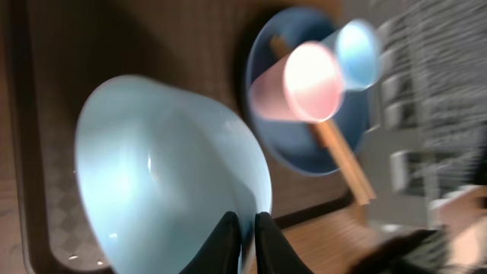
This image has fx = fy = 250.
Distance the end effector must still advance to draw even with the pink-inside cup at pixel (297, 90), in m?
0.162 meters.
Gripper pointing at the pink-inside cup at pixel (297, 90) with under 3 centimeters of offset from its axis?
Nope.
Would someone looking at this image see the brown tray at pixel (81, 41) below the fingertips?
Nope.
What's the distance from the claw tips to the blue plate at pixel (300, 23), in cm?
29.2 centimeters.
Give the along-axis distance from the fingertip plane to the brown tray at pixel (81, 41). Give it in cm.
16.6 centimeters.
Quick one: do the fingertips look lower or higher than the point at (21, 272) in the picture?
Higher.
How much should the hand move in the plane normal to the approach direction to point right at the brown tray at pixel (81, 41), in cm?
14.8 centimeters left, then 5.3 centimeters up.
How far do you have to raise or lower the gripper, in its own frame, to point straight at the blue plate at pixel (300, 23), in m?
0.064 meters up.
